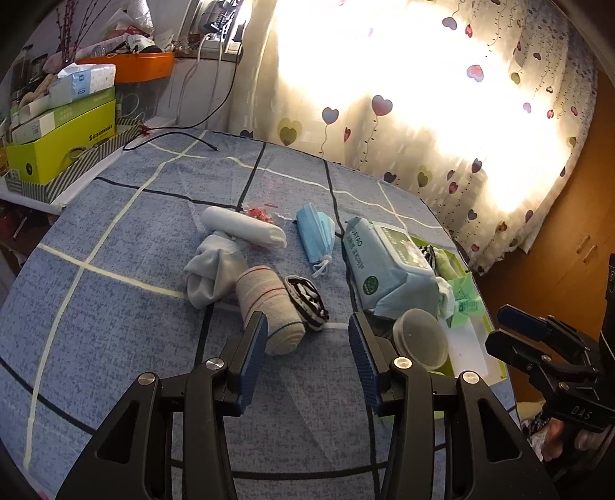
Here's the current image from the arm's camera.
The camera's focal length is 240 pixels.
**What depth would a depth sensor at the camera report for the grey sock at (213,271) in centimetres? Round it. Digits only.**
20

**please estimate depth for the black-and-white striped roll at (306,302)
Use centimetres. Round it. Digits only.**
22

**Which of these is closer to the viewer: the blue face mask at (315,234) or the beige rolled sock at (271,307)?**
beige rolled sock

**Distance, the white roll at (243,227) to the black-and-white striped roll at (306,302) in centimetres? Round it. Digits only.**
10

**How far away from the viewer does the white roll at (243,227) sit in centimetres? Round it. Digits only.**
24

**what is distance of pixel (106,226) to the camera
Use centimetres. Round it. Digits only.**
22

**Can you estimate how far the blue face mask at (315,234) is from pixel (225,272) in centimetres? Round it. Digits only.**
14

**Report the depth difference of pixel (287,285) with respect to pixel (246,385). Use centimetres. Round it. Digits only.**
17

